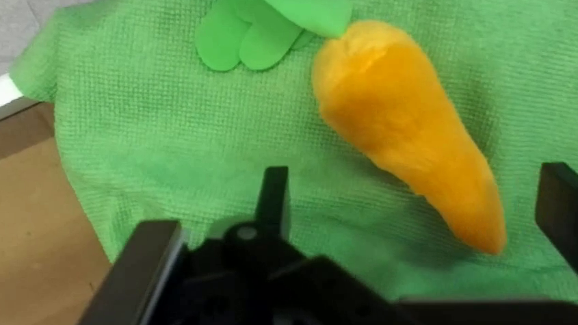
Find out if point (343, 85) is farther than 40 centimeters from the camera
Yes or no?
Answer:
No
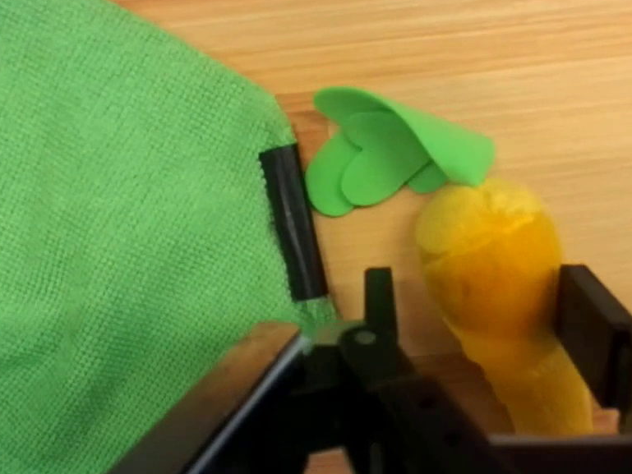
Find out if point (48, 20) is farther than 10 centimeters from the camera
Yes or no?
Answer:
Yes
